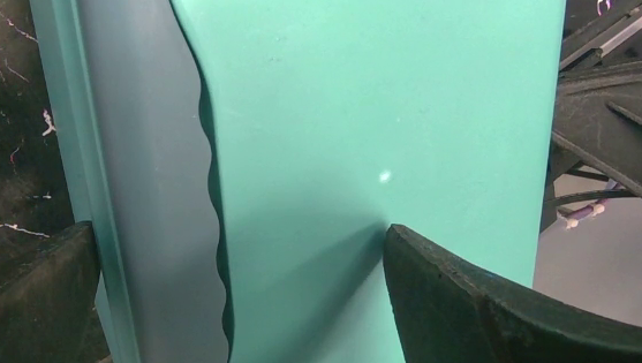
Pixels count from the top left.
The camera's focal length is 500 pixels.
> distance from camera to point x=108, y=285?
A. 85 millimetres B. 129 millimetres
B
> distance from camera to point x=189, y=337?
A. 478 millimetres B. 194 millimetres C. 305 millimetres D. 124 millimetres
D
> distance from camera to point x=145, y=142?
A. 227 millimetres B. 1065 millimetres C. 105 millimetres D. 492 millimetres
C
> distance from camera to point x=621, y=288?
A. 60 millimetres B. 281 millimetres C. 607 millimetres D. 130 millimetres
C
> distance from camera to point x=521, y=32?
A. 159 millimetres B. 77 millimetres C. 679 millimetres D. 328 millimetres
A
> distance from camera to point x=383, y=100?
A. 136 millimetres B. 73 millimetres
A
